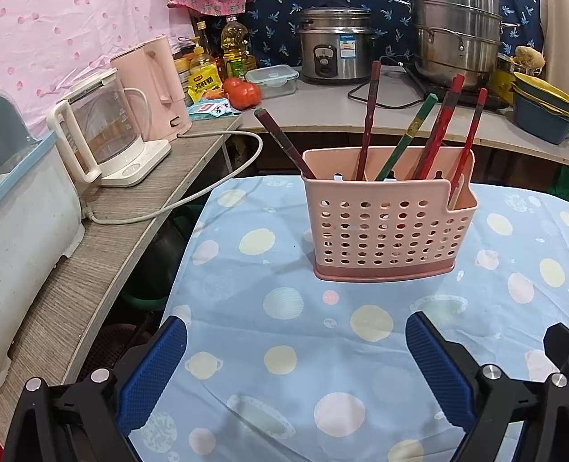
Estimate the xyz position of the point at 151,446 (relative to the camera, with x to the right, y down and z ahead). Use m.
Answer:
(-0.145, 0.230, 0.204)

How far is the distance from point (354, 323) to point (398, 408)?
0.354 ft

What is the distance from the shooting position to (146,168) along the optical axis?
460mm

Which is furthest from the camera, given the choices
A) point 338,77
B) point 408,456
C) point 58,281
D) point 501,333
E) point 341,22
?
point 338,77

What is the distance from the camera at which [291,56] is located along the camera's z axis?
101.3cm

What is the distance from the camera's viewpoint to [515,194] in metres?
0.38

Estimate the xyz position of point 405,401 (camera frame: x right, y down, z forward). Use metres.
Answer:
(0.115, 0.165, 0.211)

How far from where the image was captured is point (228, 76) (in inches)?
33.46

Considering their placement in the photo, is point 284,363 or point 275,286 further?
point 275,286

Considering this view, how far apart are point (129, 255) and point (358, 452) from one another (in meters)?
0.35

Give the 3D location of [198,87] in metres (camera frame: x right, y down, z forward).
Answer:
(-0.262, -0.434, 0.730)

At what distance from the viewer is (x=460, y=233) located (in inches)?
10.38

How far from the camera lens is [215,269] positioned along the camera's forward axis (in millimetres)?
373

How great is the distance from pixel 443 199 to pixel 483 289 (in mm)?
150

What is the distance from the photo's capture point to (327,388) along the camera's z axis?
23.8cm

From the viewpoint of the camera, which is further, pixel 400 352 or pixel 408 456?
pixel 400 352

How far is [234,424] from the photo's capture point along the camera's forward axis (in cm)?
22.1

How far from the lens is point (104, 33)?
0.51m

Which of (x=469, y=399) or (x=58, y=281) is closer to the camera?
(x=469, y=399)

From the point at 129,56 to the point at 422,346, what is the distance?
63.6cm

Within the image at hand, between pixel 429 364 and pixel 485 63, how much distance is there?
2.752 feet

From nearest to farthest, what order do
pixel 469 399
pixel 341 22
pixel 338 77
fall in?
pixel 469 399 < pixel 341 22 < pixel 338 77

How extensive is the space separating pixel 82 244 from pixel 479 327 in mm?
569
